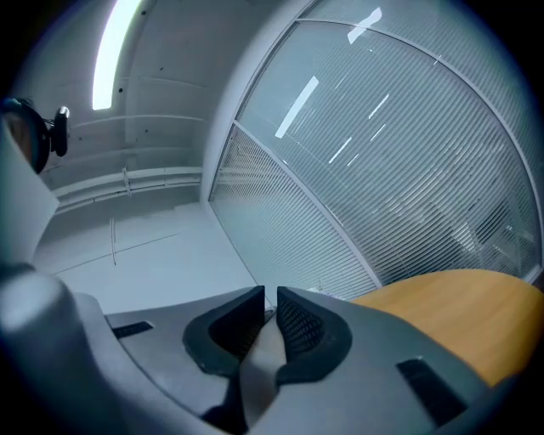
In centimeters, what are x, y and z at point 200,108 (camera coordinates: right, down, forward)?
(-102.0, -156.5, 136.5)

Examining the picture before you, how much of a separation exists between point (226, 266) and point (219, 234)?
0.408 metres

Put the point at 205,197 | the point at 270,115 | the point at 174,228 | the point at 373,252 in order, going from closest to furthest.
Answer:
the point at 373,252 < the point at 270,115 < the point at 174,228 < the point at 205,197

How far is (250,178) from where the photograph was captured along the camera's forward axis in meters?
1.007

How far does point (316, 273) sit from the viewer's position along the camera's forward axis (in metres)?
0.770

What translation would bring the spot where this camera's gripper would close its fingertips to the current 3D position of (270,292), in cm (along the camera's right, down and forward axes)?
(0.0, 66.3, 101.3)

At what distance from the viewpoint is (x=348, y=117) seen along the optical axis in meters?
0.476

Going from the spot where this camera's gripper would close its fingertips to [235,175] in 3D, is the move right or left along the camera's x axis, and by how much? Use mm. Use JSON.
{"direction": "left", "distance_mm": 333}

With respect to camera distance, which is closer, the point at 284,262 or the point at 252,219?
the point at 284,262

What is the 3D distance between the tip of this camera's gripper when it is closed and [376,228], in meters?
0.648

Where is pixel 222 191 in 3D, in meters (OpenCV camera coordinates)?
(-0.537, -0.283, 1.336)

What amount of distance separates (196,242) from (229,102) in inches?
59.98

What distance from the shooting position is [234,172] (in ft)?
3.739

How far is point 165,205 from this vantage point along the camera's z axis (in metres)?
1.427

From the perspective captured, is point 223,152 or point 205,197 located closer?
point 223,152

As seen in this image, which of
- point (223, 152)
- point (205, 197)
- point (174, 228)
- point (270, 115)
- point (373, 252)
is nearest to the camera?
point (373, 252)

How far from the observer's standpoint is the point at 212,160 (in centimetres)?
131.5

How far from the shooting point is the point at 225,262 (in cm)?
129.7

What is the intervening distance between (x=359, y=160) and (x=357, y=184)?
0.117 metres

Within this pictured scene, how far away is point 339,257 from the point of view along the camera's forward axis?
0.656 metres

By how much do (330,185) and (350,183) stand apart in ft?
0.344

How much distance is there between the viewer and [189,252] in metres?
1.210

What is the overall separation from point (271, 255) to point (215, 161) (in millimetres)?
1132

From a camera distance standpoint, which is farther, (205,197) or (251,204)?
(205,197)

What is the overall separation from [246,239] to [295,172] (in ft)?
2.504

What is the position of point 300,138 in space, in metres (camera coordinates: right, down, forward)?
(0.169, -0.460, 0.672)

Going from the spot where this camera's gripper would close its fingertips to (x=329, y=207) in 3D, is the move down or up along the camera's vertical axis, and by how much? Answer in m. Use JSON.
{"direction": "up", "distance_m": 0.106}
